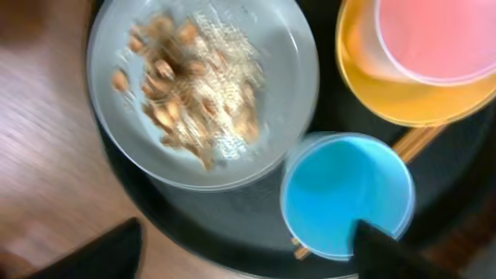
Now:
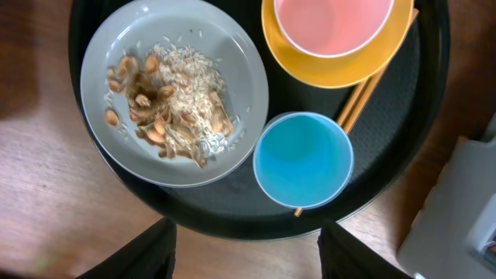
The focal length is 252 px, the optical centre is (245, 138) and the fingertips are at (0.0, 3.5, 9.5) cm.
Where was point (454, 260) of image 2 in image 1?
out of view
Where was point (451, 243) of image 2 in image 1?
out of view
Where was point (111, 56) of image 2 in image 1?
[142, 9]
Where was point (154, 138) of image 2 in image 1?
[162, 118]
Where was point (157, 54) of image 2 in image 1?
[198, 26]
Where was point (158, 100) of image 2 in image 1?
[183, 77]
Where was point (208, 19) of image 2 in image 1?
[270, 2]
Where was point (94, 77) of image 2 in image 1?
[111, 26]
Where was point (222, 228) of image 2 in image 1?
[211, 249]
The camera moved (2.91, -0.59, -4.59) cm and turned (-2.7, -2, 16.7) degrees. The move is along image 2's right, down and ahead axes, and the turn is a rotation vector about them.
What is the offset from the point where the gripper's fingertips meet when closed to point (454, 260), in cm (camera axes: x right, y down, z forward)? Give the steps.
In image 1: out of view, so can't triangulate
Estimated depth ~ 24.2 cm
Right of the camera ~ 20.3 cm
Down from the camera ~ 11.8 cm
From the fingertips = (right, down, depth) - fingertips = (20.3, 11.8, 24.2) - (0.0, 3.5, 9.5) = (20.3, 8.3, 14.7) cm
Between the fingers? no
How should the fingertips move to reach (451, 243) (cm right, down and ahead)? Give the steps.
In image 1: out of view, so can't triangulate
Estimated depth ~ 24.9 cm
Right of the camera ~ 20.6 cm
Down from the camera ~ 10.5 cm
From the fingertips = (right, down, depth) - fingertips = (20.6, 10.5, 24.9) - (0.0, 3.5, 9.5) = (20.6, 7.0, 15.4) cm
Between the fingers? no
